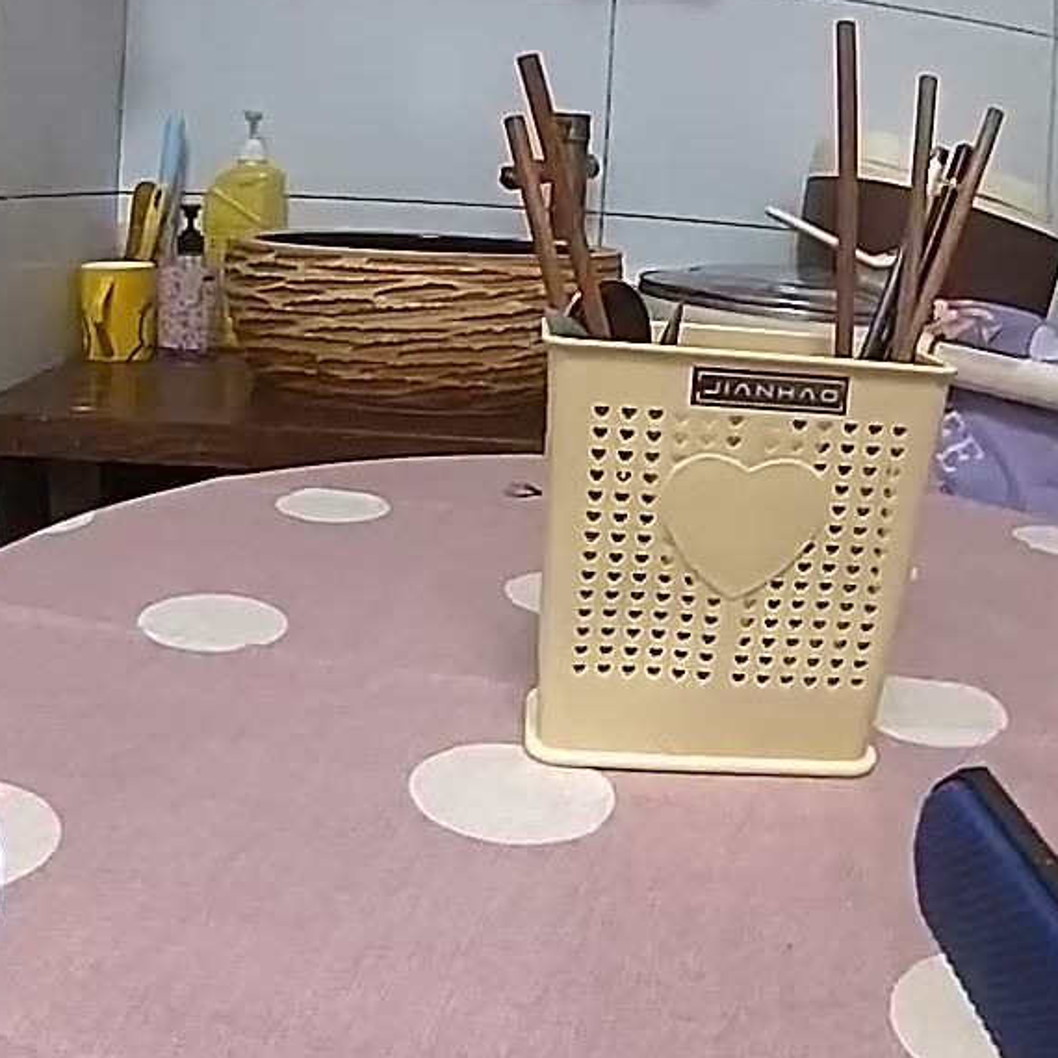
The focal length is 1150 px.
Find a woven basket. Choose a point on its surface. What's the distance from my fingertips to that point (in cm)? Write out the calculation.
Where the fingertips would meet: at (450, 746), depth ≈ 13.1 cm
Woven basket: at (375, 316), depth ≈ 95.0 cm
Ahead = object depth - fingertip depth = 95.0 - 13.1 = 81.9 cm
Right of the fingertips ≈ -6.4 cm
Down from the fingertips ≈ -14.4 cm
Distance = √(ahead² + right² + down²) = √(81.9² + (-6.4)² + (-14.4)²) = 83.4 cm
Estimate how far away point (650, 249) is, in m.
1.360
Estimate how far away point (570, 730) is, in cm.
40.6
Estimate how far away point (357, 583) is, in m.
0.582
